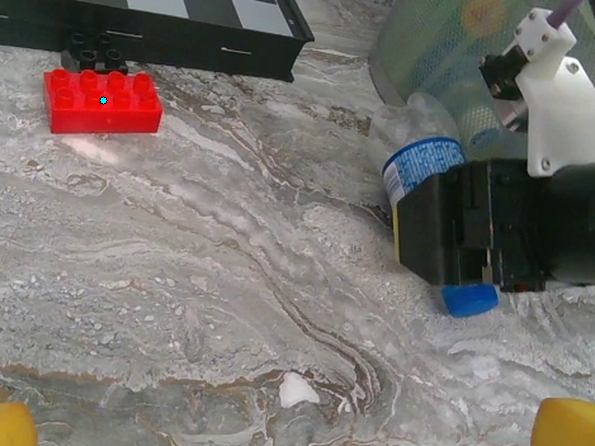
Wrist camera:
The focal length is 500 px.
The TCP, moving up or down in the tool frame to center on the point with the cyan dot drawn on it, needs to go 0.9 inches up.
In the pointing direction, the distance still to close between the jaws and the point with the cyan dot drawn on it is 8.9 inches.
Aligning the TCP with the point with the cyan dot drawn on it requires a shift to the left.
